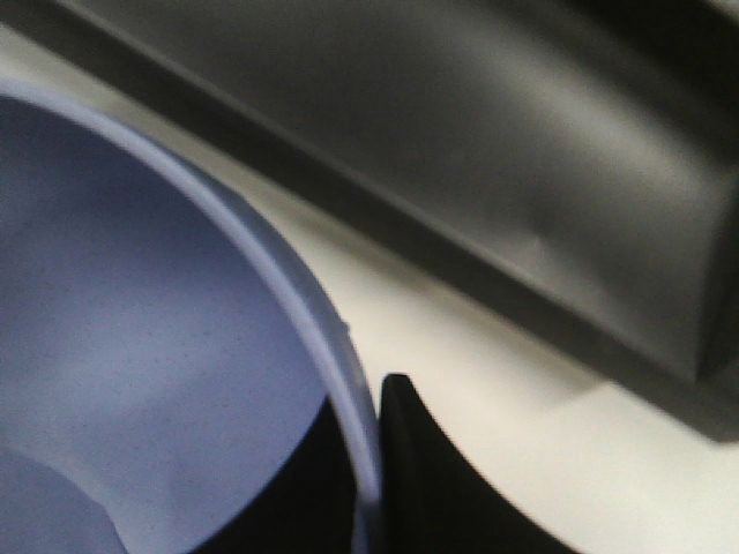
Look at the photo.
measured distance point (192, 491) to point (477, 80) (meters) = 0.18
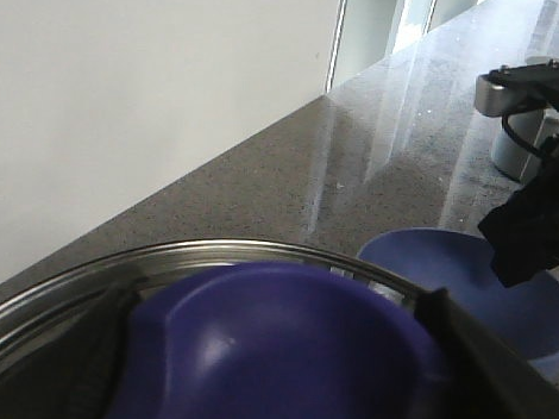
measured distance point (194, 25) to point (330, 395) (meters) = 0.46
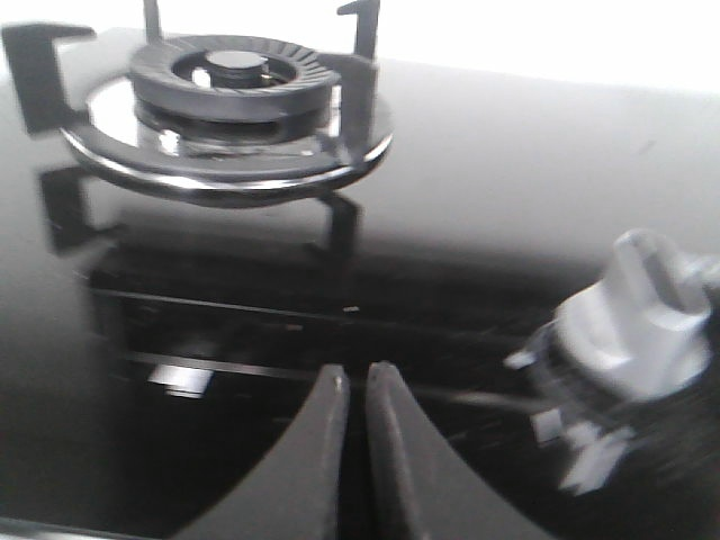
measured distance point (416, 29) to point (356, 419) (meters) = 0.50
